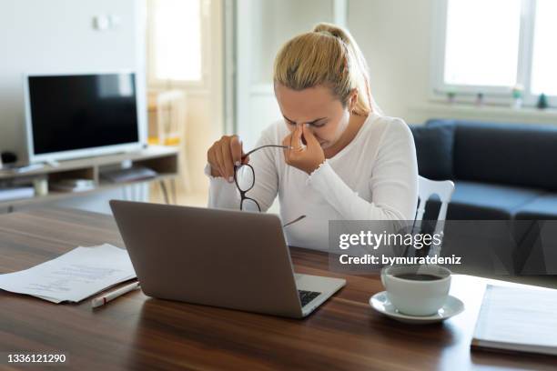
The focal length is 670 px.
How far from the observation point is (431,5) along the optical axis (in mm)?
4523

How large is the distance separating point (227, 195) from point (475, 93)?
3211 mm

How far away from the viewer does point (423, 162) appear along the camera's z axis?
3.97 meters

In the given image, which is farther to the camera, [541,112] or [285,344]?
[541,112]

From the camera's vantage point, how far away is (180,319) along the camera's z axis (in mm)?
1144

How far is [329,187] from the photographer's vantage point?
1.52 metres

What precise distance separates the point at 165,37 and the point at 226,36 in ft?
5.45

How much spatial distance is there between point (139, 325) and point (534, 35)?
3.81 metres

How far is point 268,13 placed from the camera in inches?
178

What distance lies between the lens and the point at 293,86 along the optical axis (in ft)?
5.11

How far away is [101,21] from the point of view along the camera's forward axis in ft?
13.2

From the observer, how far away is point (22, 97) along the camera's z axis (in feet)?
12.3

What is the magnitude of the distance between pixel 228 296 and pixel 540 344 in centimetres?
51

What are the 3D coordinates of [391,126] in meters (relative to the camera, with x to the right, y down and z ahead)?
(0.29, -0.15, 1.71)

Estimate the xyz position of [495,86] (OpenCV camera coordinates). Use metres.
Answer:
(1.44, -0.65, 4.41)

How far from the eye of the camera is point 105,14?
4.07m

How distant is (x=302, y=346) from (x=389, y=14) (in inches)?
160

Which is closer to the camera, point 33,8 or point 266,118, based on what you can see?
point 33,8

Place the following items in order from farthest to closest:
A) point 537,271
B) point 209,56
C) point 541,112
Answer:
1. point 209,56
2. point 541,112
3. point 537,271

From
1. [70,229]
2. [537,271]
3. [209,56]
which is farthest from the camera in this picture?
[209,56]

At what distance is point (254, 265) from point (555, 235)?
249cm

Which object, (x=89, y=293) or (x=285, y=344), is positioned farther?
(x=89, y=293)

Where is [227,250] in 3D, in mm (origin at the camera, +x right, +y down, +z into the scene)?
(-87, 110, 1129)
